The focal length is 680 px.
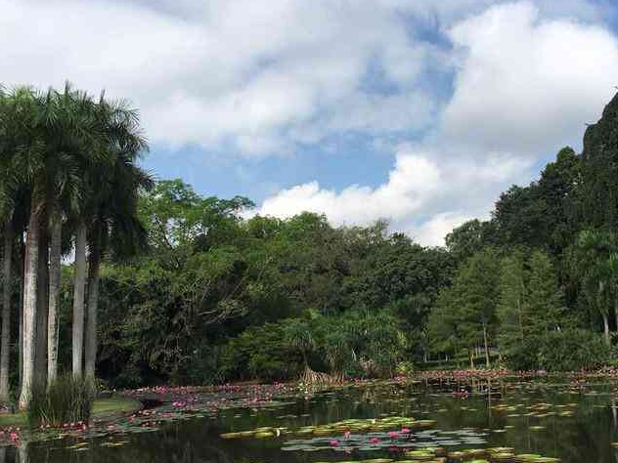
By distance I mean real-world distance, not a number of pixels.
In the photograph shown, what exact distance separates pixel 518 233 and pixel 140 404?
3362 cm

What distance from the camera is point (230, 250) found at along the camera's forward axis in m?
37.9

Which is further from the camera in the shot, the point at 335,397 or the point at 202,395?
the point at 202,395

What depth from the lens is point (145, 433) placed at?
1390cm

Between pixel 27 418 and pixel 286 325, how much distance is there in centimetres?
1872

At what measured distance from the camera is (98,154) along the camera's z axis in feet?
66.6

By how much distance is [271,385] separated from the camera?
30.8 m

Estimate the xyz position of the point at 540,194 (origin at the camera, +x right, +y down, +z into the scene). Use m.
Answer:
(17.38, -2.74, 49.39)

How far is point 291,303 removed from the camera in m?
41.1

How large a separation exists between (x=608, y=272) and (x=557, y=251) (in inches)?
648

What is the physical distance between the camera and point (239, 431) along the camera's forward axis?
1316 cm

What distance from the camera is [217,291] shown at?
33422mm

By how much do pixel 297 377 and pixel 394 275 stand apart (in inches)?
518

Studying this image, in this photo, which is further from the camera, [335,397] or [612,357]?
[612,357]

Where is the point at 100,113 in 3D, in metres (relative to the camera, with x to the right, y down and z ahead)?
(-6.59, -3.76, 22.16)

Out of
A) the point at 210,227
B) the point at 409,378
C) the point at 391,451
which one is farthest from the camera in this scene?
the point at 210,227

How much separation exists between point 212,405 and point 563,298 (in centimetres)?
2386

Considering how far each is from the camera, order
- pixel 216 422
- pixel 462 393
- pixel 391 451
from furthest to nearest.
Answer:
pixel 462 393 → pixel 216 422 → pixel 391 451

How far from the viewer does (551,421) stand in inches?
455

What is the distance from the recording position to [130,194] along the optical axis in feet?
78.7

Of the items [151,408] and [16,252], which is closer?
[151,408]

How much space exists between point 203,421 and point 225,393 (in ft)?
36.0

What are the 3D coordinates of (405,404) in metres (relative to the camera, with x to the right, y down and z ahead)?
(2.42, 4.34, 16.87)
